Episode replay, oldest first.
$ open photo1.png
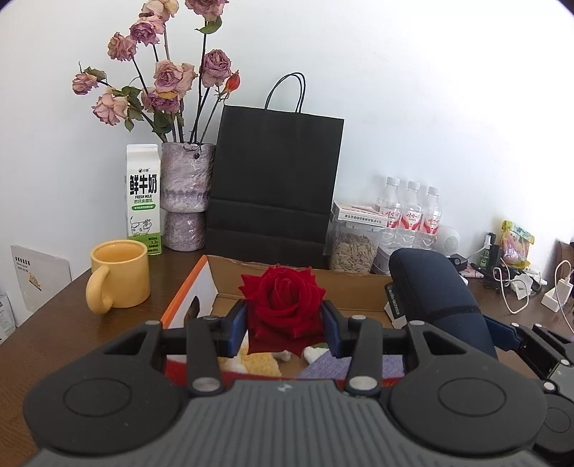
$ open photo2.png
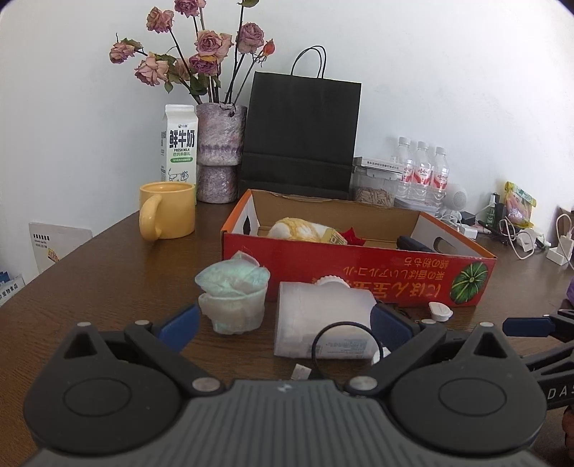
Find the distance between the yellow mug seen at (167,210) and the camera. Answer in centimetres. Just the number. 37.3
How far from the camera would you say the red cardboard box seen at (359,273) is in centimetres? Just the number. 25.4
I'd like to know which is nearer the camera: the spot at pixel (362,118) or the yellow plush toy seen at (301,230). yellow plush toy seen at (301,230)
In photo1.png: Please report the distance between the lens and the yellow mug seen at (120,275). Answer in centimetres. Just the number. 32.2
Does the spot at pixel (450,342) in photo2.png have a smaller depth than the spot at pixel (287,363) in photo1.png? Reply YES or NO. YES
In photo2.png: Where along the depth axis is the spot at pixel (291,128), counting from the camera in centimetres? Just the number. 56.9
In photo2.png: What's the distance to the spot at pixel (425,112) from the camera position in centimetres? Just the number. 63.6
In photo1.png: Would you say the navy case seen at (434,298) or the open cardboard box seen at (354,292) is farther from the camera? open cardboard box
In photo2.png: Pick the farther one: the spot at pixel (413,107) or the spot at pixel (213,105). spot at pixel (413,107)
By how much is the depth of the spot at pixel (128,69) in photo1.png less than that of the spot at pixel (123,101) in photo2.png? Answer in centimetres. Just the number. 9.4
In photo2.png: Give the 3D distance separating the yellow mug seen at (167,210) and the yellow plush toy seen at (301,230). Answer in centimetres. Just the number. 21.2
